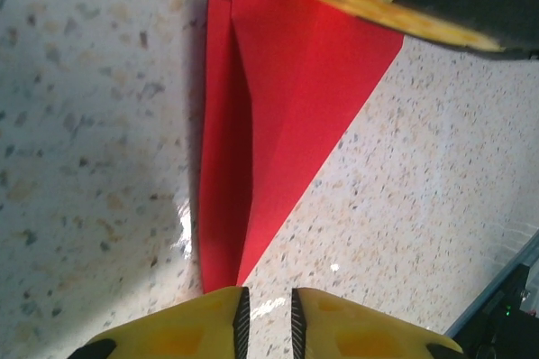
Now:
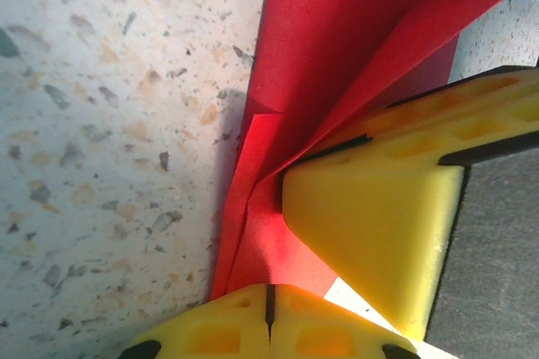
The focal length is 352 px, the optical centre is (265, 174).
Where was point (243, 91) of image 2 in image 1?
out of view
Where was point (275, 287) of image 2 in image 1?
on the gripper
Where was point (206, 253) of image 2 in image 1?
[189, 123]
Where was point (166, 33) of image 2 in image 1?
out of view
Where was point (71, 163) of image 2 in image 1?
[73, 34]
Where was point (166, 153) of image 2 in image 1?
[144, 33]
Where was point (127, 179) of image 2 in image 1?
[116, 51]
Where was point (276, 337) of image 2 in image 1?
on the gripper
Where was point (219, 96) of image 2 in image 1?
out of view
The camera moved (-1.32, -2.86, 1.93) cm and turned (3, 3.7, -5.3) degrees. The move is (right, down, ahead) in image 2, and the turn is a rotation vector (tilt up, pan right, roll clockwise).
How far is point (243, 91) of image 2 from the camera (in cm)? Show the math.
In image 1: out of view, so can't triangulate
Estimated depth ~ 7.2 cm
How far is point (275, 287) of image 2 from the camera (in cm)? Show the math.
In image 1: it moves with the camera, so can't triangulate
Estimated depth ~ 8.6 cm
